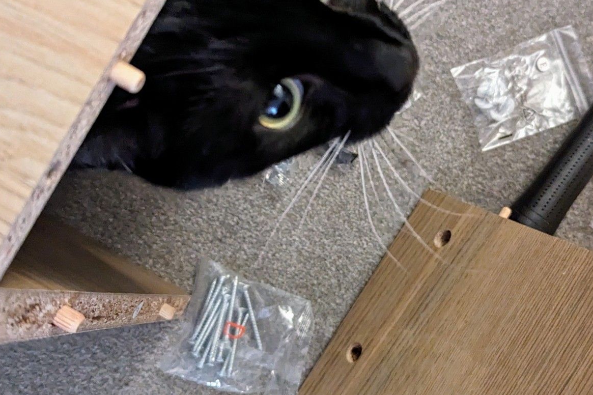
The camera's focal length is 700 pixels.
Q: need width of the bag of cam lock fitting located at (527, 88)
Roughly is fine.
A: 2 inches
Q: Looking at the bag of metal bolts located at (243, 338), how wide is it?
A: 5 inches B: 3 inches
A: B: 3 inches
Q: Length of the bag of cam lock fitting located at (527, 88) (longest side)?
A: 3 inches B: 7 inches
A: A: 3 inches
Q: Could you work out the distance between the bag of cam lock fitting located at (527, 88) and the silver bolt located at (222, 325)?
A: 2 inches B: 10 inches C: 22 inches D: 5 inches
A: B: 10 inches
